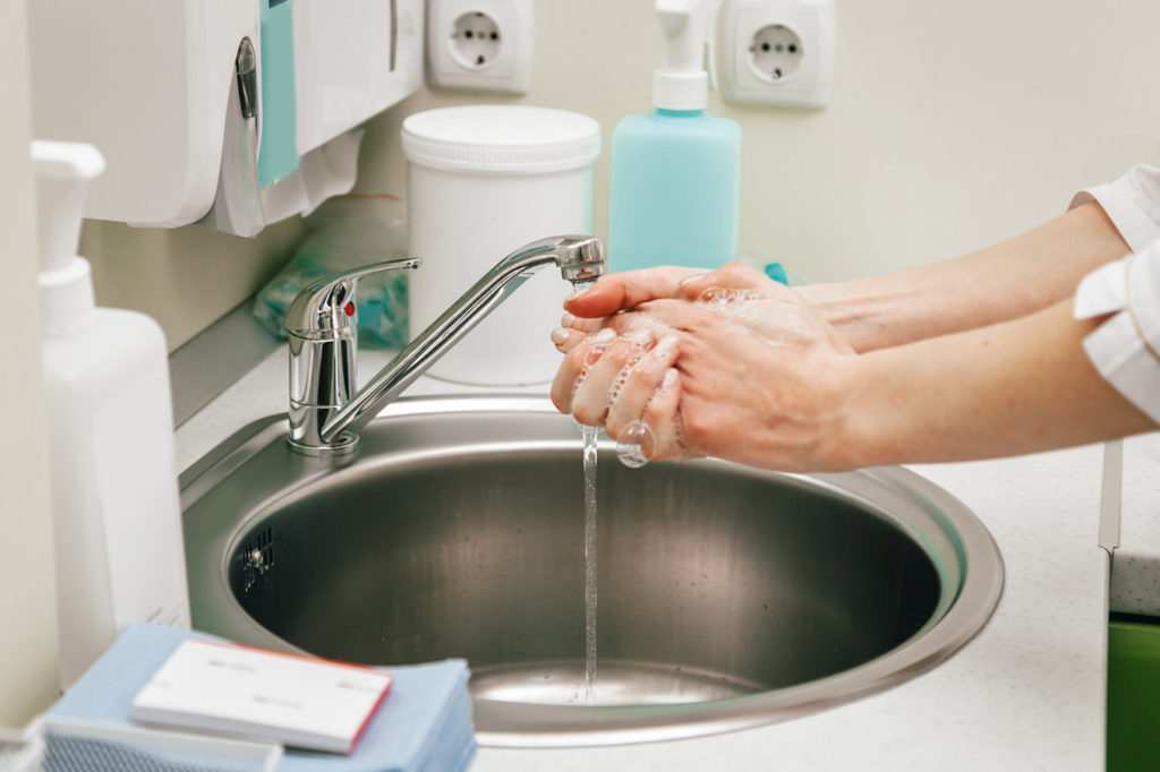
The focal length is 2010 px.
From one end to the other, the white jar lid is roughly 0.13 meters.
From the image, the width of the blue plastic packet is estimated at 0.12 meters.
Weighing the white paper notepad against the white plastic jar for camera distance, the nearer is the white paper notepad.
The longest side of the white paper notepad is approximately 0.10 meters.
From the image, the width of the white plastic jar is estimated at 0.13 meters.
